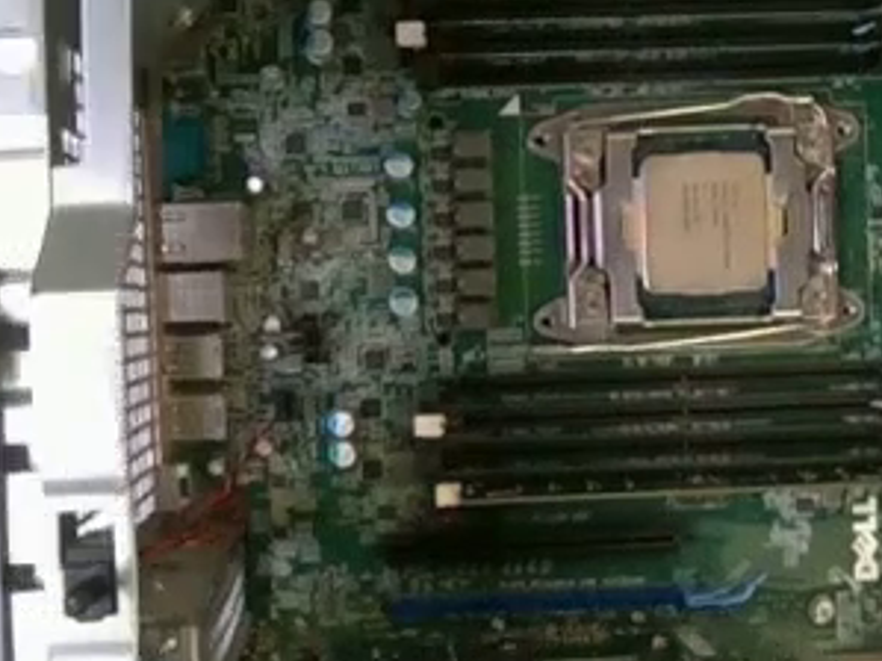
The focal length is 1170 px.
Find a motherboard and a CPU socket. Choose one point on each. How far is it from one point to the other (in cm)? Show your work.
Motherboard: pixel (656, 314), depth ≈ 35.4 cm
CPU socket: pixel (694, 202), depth ≈ 35.1 cm
Difference in the image plane ≈ 3.5 cm
Depth difference = 35.4 - 35.1 = 0.3 cm
Straight-line distance = √(difference in the image plane² + depth difference²) = √(3.5² + 0.3²) = 3.5 cm
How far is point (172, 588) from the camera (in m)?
0.279
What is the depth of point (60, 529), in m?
0.209
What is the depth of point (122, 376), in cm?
20.9
